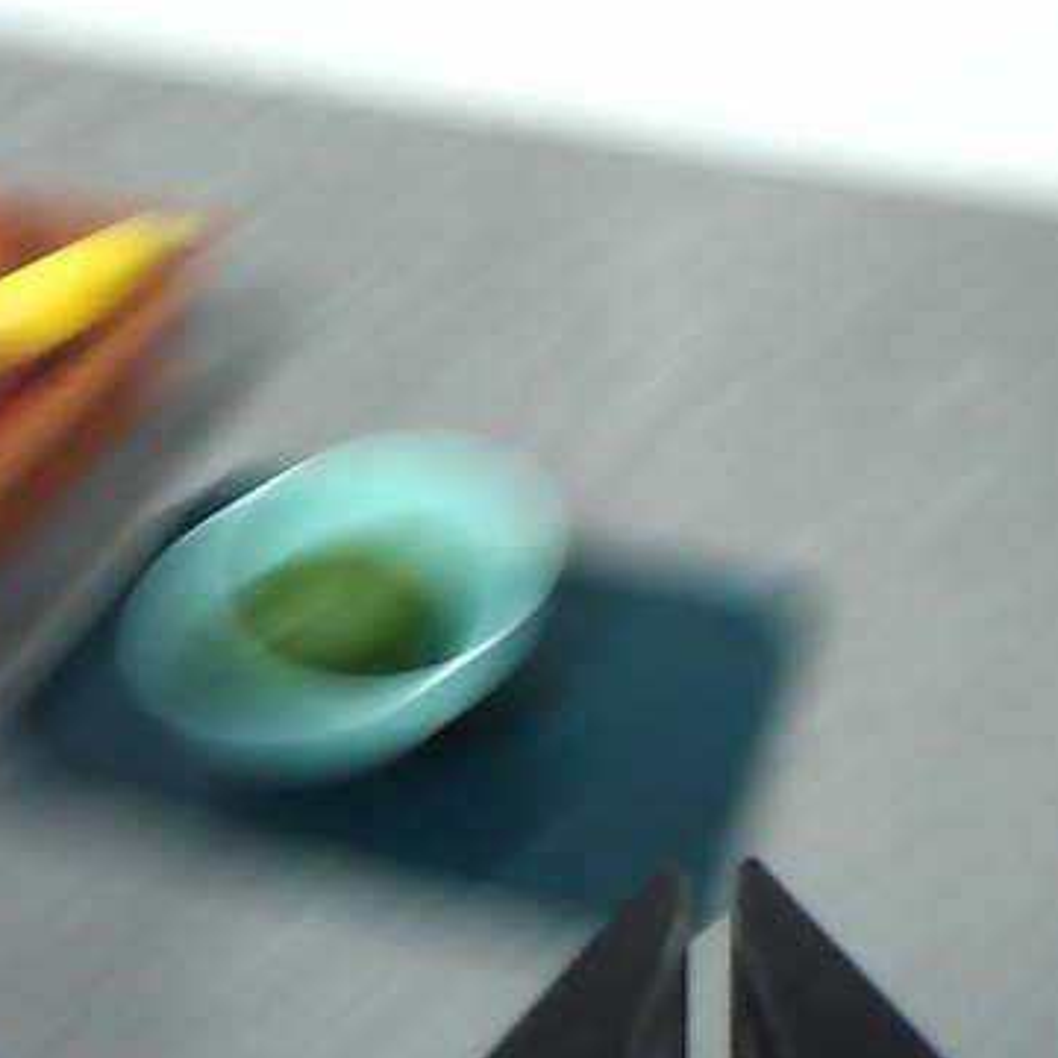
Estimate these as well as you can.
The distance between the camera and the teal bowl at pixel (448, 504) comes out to 19.1in.
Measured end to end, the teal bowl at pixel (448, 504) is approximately 7.3in.
